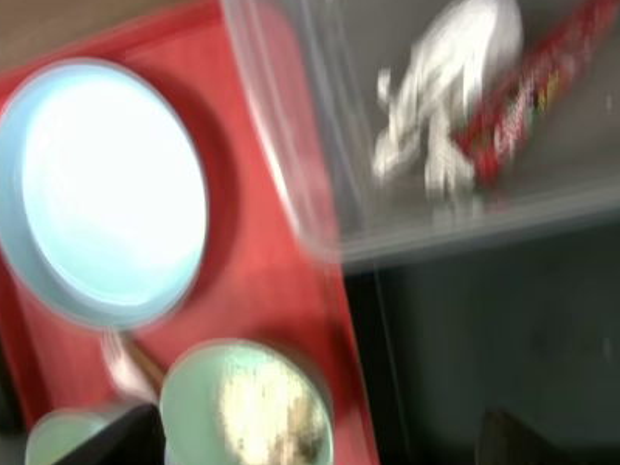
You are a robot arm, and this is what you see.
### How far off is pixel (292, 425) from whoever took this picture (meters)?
0.336 m

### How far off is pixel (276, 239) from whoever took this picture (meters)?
0.335 m

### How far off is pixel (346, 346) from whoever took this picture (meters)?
0.332 m

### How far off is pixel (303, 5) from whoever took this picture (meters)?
0.300 m

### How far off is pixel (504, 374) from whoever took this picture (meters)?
0.302 m

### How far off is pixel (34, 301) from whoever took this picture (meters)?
0.410 m

